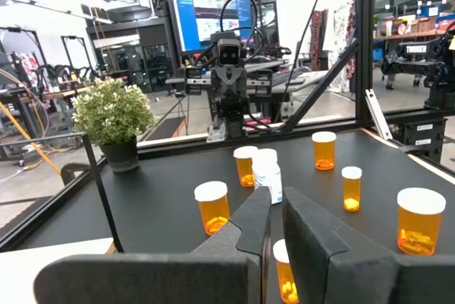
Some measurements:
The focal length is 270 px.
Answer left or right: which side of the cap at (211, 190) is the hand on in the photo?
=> right
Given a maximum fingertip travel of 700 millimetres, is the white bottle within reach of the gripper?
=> yes
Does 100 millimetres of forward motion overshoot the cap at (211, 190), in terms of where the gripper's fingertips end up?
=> no
